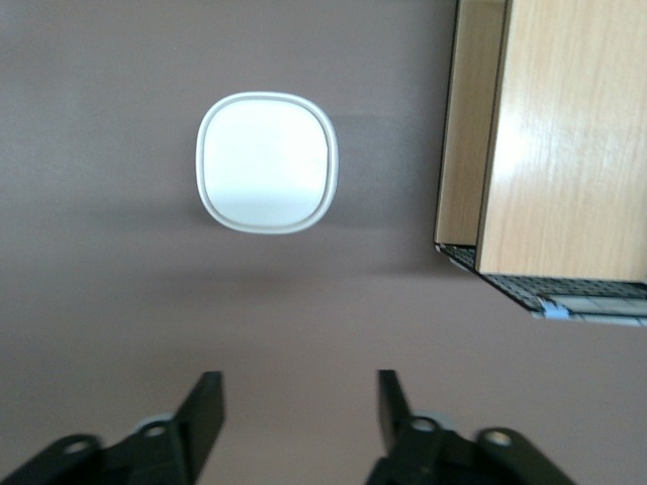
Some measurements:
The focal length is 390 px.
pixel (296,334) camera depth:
53.3 centimeters
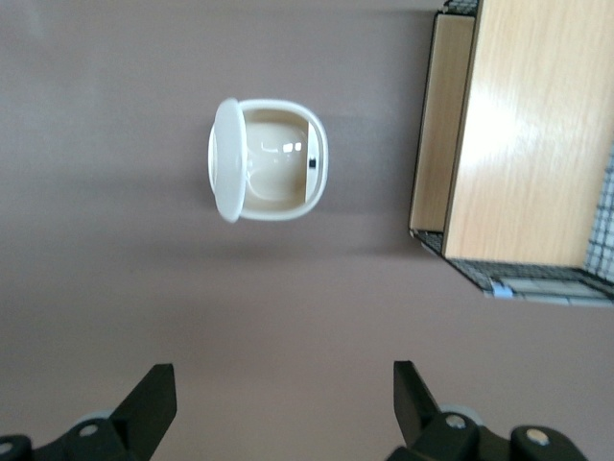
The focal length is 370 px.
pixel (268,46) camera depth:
50.5 centimeters
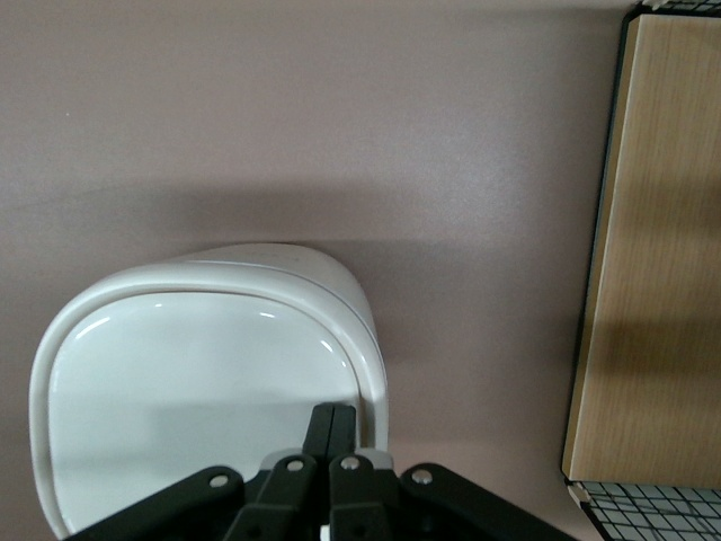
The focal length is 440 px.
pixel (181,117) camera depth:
26.9 centimeters
